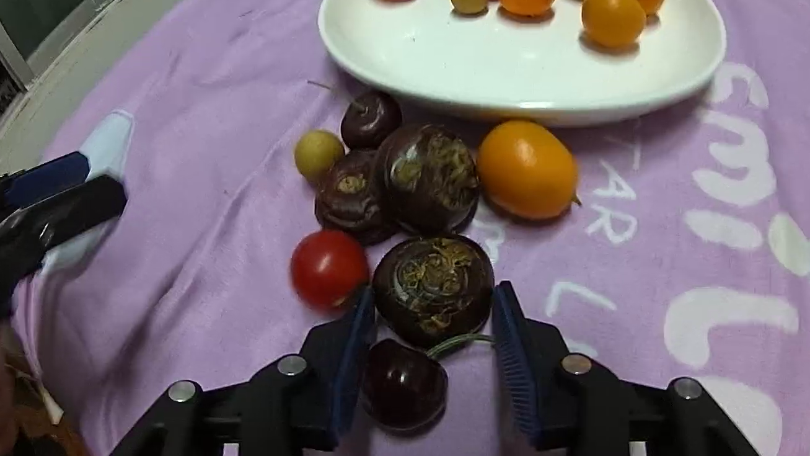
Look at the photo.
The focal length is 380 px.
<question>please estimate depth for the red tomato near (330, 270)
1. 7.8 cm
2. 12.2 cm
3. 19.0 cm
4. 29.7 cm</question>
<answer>2</answer>
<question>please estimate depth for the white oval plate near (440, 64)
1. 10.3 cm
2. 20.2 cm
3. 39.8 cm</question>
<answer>2</answer>
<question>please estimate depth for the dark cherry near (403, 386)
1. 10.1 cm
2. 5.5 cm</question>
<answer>1</answer>
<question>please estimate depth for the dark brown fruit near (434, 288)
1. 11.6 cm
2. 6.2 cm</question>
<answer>1</answer>
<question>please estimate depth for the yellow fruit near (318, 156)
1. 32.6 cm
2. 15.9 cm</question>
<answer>2</answer>
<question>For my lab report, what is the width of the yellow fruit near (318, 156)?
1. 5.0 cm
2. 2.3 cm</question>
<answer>2</answer>
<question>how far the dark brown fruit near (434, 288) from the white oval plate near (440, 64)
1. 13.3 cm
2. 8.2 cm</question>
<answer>1</answer>
